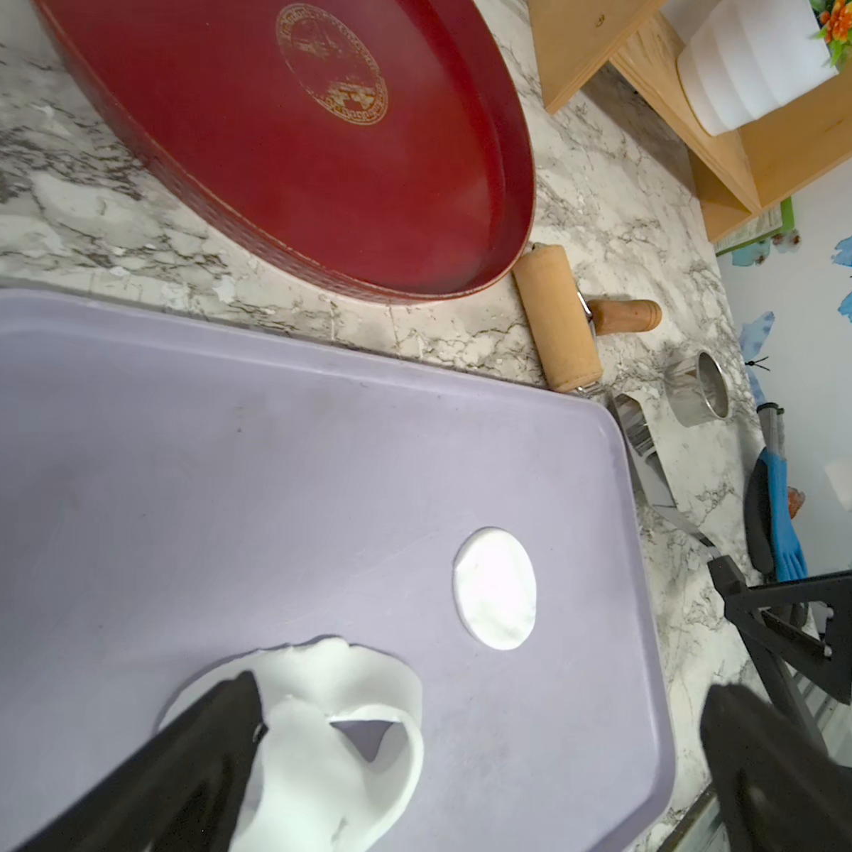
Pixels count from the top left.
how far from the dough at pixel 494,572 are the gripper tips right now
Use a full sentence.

The dough at pixel 494,572 sits 18.4 cm from the gripper's fingertips.

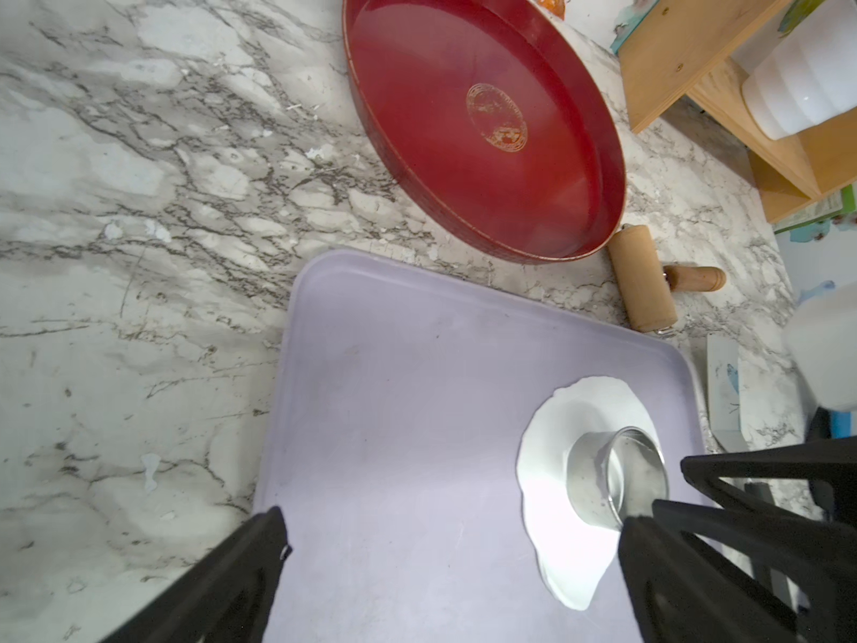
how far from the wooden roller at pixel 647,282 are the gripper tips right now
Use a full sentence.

The wooden roller at pixel 647,282 sits 32.3 cm from the gripper's fingertips.

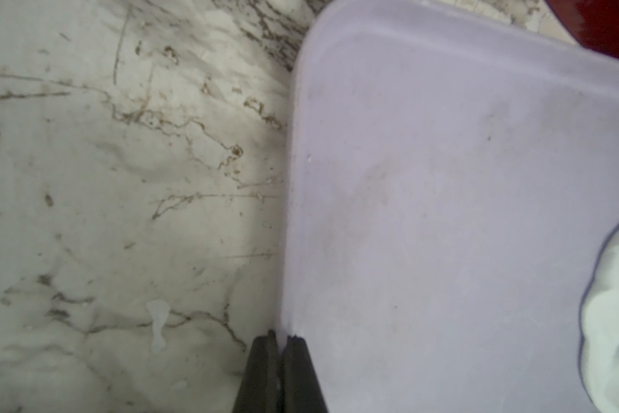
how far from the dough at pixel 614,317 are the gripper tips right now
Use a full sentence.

The dough at pixel 614,317 sits 18.1 cm from the gripper's fingertips.

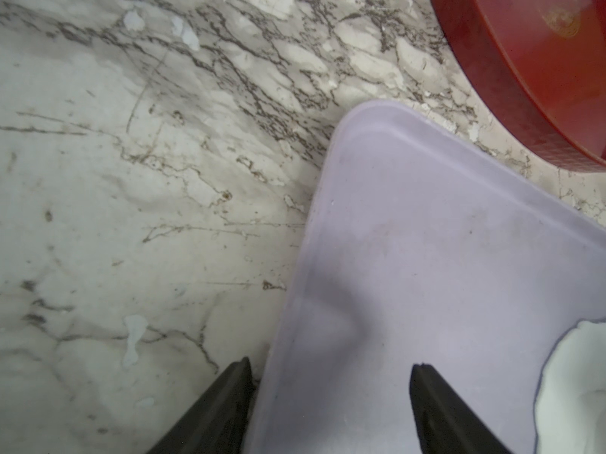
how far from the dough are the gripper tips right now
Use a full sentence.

The dough sits 20.0 cm from the gripper's fingertips.

